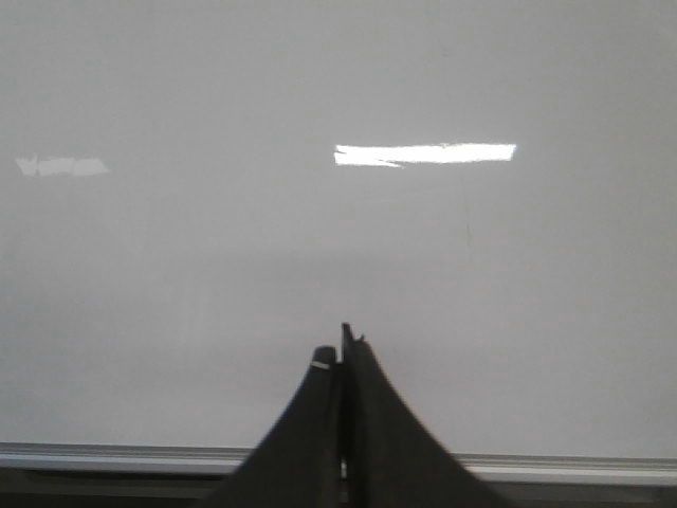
Measured at the fingertips, my distance to the board near [211, 275] is 26 cm.
Viewed through the wrist-mounted camera, the rail near [106, 457] is displaced vertically from the gripper's boresight by 21 cm down.
Horizontally, the rail near [106, 457] is offset from the gripper to the left.
The forward distance from the fingertips along the gripper's pointing direction to the rail near [106, 457] is 20 cm.
